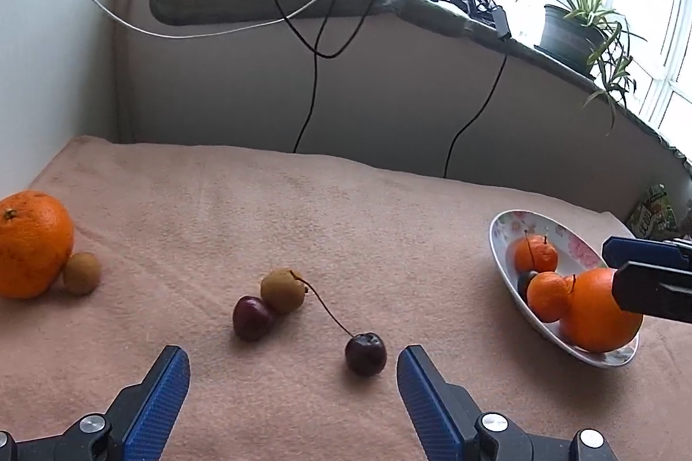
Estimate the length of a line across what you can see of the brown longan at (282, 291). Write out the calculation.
True span: about 2.6 cm
Edge pixels: (266, 275), (298, 308)
Apparent span = sqrt((298 - 266)^2 + (308 - 275)^2) = 46 px
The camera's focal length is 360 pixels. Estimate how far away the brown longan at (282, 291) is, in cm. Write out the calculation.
Distance from the camera = focal length * true span / apparent span = 360 * 2.6 / 46 = 20.3 cm
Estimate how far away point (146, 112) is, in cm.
45.0
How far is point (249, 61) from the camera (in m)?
0.411
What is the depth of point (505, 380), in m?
0.195
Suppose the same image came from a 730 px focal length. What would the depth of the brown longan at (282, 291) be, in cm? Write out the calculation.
Distance from the camera = focal length * true span / apparent span = 730 * 2.6 / 46 = 41.3 cm
